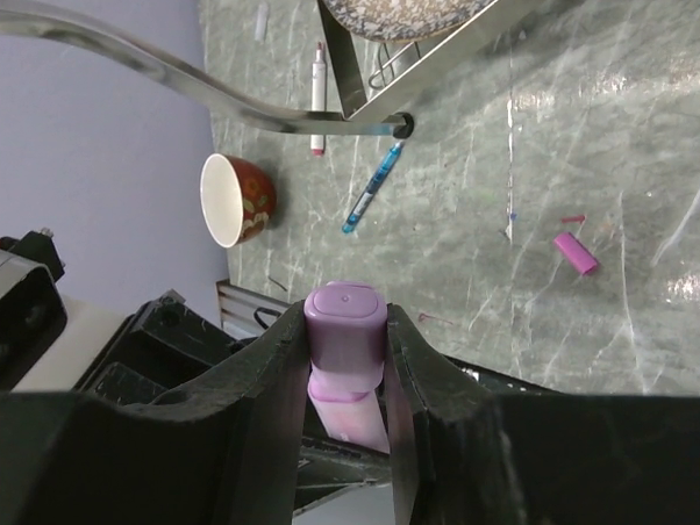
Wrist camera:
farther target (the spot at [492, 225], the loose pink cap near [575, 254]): spot at [492, 225]
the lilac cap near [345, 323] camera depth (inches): 5
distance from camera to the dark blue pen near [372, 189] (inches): 17
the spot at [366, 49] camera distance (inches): 16
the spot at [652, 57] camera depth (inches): 10
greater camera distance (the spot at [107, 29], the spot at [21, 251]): spot at [107, 29]
